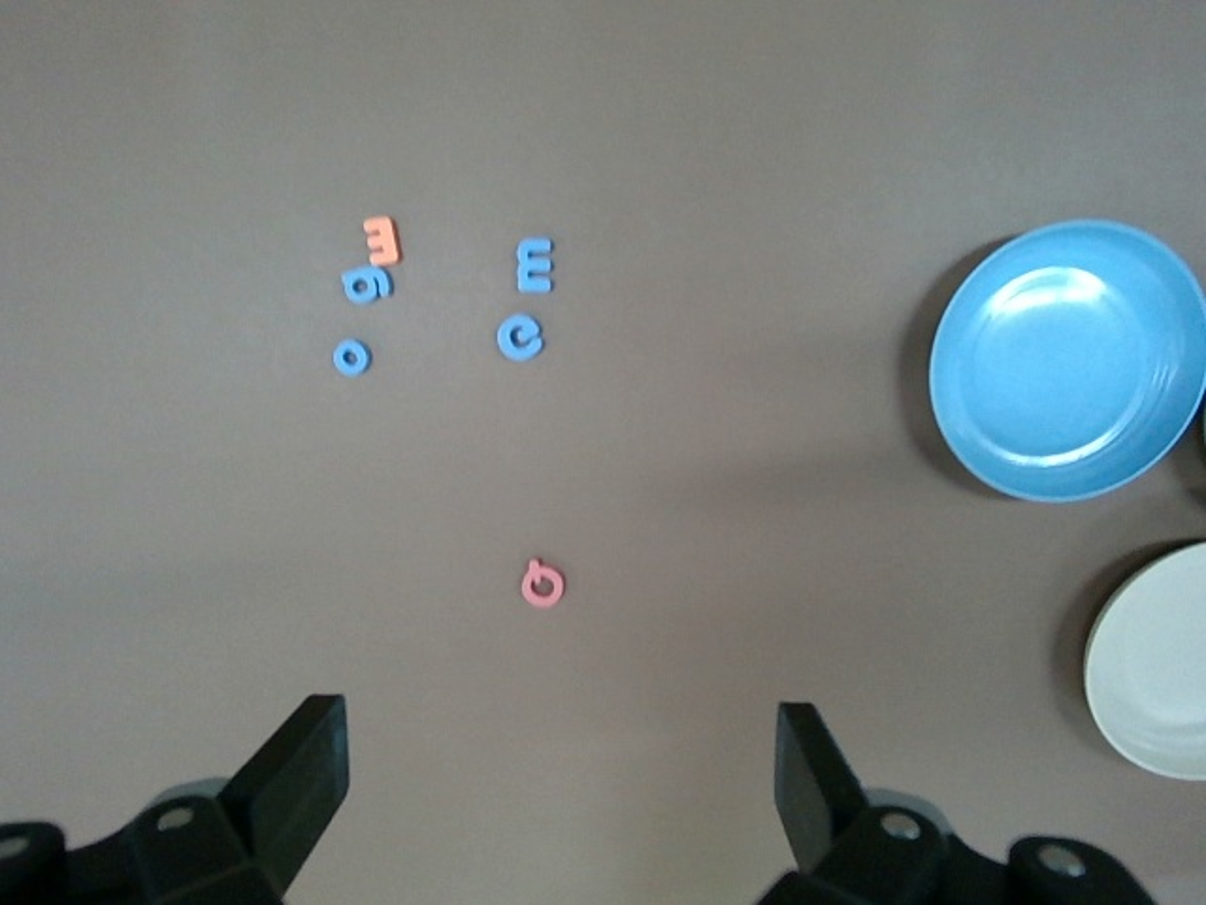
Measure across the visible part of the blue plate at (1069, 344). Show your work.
Real size ≈ 19.7 cm
Edge pixels: (1068, 223), (1068, 500)
Size in pixels = 500 - 223 = 277 px
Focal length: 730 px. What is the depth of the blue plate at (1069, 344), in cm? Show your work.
Distance = focal length * real size / size in pixels = 730 * 19.7 / 277 = 51.9 cm
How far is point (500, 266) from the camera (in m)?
0.534
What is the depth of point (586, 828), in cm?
61.6
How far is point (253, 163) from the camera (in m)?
0.523
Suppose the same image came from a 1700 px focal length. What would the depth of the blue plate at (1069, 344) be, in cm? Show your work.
Distance = focal length * real size / size in pixels = 1700 * 19.7 / 277 = 120.9 cm
